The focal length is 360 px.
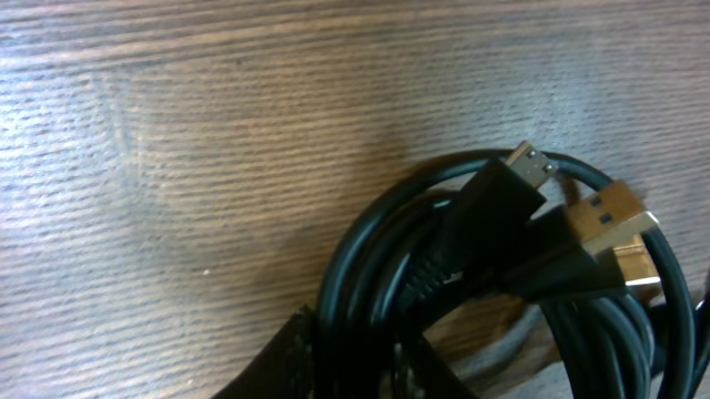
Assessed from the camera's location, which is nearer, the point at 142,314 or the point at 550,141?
the point at 142,314

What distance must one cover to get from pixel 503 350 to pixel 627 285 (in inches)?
2.26

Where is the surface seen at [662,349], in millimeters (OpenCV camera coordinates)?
(104, 50, 120)

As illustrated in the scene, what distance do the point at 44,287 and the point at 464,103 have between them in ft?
0.39

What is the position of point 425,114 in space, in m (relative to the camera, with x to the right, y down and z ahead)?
(0.020, -0.024, 0.102)

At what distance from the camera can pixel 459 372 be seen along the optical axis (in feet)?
0.41

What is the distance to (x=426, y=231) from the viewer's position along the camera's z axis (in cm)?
9.5

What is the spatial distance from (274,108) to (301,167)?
0.02m

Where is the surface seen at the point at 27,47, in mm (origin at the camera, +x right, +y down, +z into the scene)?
(-71, -33, 77)

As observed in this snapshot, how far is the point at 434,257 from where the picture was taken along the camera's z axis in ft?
0.30

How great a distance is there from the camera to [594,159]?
4.73 inches

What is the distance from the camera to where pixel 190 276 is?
0.10 meters

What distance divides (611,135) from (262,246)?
0.390 ft

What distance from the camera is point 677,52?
120 millimetres

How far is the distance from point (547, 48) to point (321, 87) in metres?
0.07

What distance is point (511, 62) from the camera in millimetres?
105

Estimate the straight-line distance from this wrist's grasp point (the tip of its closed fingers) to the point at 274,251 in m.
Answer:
0.03

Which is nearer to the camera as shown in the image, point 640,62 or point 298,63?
point 298,63

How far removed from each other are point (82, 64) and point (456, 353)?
13.3 centimetres

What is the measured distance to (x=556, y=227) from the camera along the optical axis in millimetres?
83

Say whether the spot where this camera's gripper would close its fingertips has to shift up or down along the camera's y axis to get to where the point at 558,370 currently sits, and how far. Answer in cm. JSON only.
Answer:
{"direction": "down", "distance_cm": 3.1}

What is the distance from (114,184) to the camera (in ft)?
0.28

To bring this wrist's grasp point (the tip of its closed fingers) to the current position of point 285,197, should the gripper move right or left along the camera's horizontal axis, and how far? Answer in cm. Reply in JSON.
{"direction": "left", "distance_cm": 1.8}

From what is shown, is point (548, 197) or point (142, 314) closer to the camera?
point (142, 314)

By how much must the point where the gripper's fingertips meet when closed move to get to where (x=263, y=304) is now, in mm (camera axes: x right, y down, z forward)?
(-25, -4, 6)
